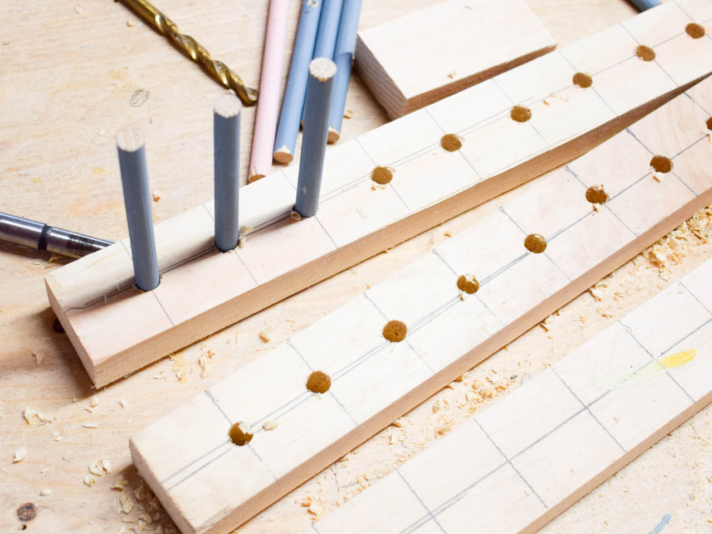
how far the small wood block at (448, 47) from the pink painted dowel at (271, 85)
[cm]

9.7

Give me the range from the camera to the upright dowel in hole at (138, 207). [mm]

514

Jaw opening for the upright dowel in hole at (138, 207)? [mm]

10

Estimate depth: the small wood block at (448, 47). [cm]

65.5

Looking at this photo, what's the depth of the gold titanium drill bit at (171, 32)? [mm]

660

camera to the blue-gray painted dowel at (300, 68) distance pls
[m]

0.643

